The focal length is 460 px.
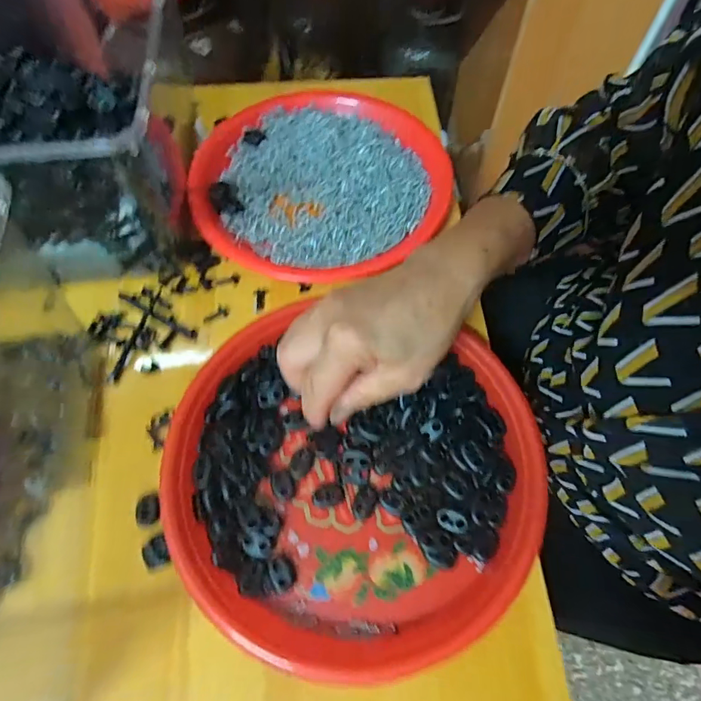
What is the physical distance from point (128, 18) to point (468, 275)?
40.64 inches

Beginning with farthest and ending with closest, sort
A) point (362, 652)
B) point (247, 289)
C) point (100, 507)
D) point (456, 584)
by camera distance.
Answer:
1. point (247, 289)
2. point (100, 507)
3. point (456, 584)
4. point (362, 652)

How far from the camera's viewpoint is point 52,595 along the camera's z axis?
0.278 metres

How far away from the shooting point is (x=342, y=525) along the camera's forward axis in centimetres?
29.4

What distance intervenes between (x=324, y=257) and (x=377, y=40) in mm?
771

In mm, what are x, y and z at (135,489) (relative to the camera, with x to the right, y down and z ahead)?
(-148, 95, 314)

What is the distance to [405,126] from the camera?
446 millimetres

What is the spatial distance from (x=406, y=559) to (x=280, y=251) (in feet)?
0.831

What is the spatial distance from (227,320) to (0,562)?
21.2 cm

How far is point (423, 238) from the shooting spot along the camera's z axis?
37.9 centimetres

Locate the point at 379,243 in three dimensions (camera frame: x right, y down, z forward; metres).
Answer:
(0.024, -0.089, 0.382)

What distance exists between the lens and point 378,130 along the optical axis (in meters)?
0.432

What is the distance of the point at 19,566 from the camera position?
284 mm

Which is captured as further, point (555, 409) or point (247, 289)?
point (247, 289)

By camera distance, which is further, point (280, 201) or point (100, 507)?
point (280, 201)

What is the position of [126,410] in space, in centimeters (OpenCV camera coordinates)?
(-16.4, 4.4, 33.5)

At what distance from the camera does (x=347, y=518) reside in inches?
11.65

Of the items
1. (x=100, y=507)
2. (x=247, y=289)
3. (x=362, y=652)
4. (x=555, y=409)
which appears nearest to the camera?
(x=362, y=652)

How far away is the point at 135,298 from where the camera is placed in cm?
37.6

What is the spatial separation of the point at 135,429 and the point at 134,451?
0.053ft

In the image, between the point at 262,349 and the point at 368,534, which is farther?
the point at 262,349

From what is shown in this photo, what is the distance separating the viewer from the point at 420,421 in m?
0.306

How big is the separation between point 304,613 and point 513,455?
0.164 m
